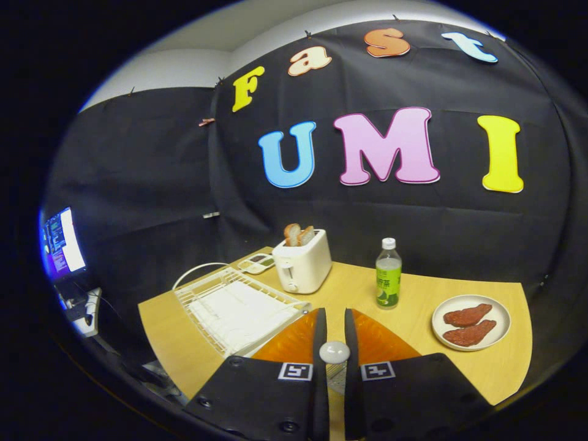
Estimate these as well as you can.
Prompt: What is the direct line distance between the white toaster seen at 303,267 and the wooden table seen at 418,294? Measure in millimetres. Reply in plain English.
Response: The real-world distance between the white toaster seen at 303,267 and the wooden table seen at 418,294 is approximately 338 mm.

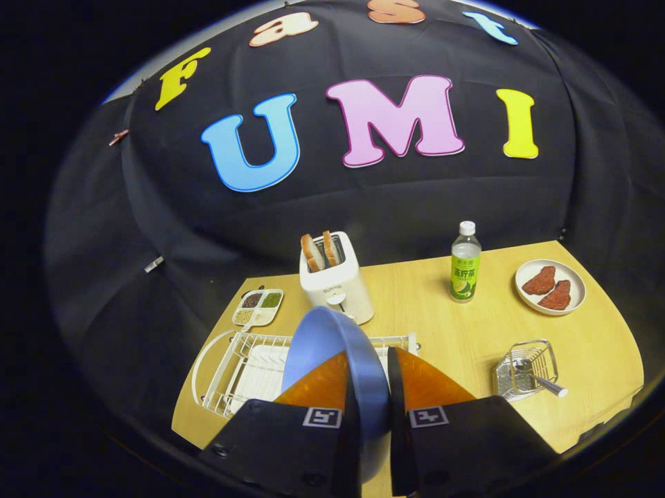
Prompt: What is the direct line distance between the bottle seen at 465,266 and the square black-and-white coded marker seen at 322,417? Measure in millimetres. Reply in plain English.
Response: The real-world distance between the bottle seen at 465,266 and the square black-and-white coded marker seen at 322,417 is approximately 423 mm.

